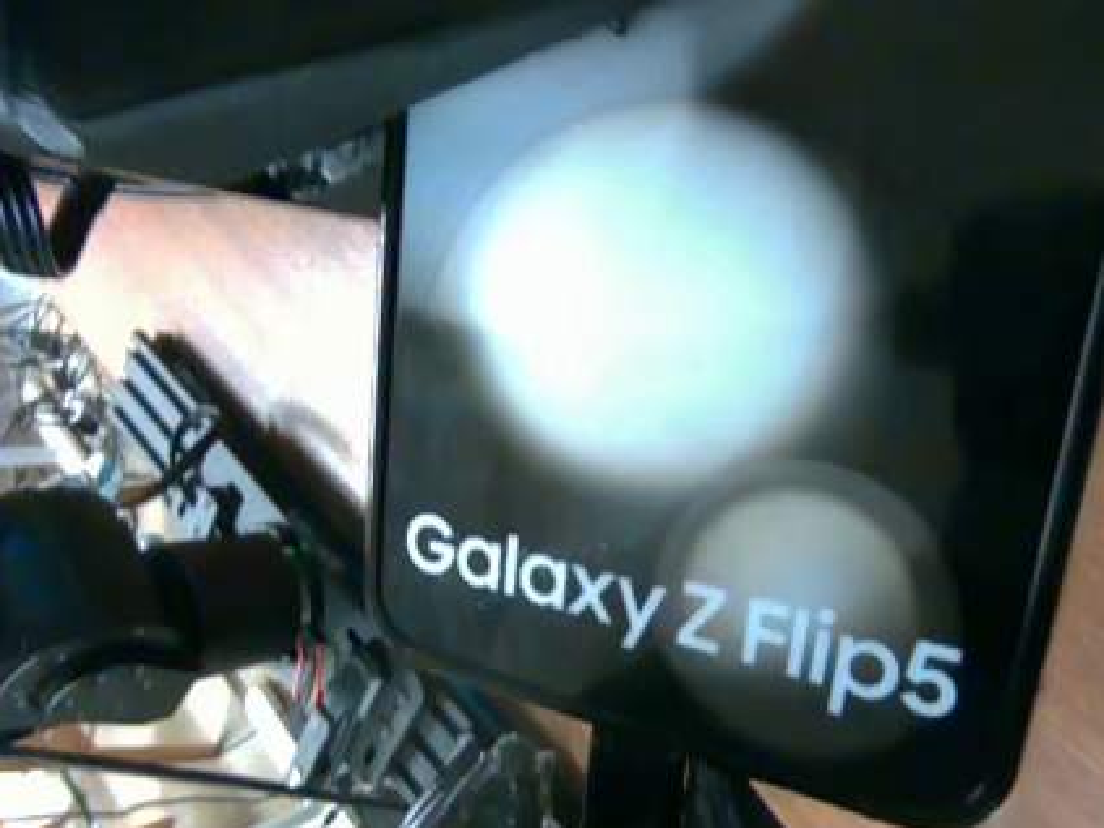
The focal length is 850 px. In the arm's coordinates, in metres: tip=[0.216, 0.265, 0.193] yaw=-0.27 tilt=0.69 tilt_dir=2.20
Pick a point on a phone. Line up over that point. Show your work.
Phone: at (766, 218)
Going straight down, the gripper lands at: (614, 779)
Error right in the image: about 0.022 m
Error up in the image: about 0.057 m
Image right, in the arm's axes = (cos(yaw), sin(yaw)) = (cos(-0.27), sin(-0.27)) = (0.964, -0.267)
Image up, in the arm's axes = (-sin(yaw), cos(yaw)) = (0.267, 0.964)
Move = error right * image right + error up * image up = 0.022 * (0.964, -0.267) + 0.057 * (0.267, 0.964) = (0.036, 0.049) m
Target = tip + move = (0.216, 0.265) + (0.036, 0.049) = (0.252, 0.314) m
Distance to move = sqrt(0.036^2 + 0.049^2) = 0.061 m
Lined up already (within 0.02 m)? 0.061 >= 0.02, so no
